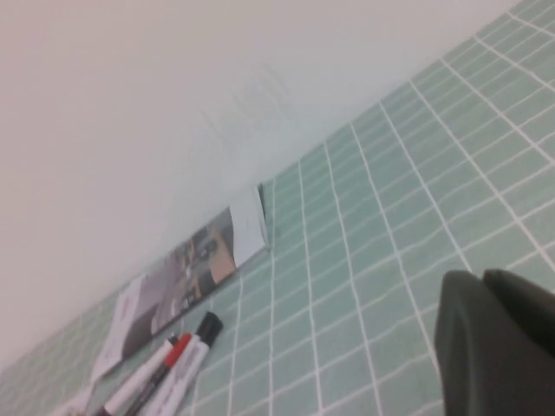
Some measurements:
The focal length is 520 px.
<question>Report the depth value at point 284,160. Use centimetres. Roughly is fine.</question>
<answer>80 cm</answer>
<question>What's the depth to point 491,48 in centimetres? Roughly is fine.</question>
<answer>65 cm</answer>
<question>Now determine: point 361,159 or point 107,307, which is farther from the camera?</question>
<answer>point 107,307</answer>
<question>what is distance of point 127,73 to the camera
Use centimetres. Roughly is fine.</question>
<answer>73 cm</answer>
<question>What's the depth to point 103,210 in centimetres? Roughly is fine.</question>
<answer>84 cm</answer>
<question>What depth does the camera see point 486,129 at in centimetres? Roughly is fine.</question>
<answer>53 cm</answer>
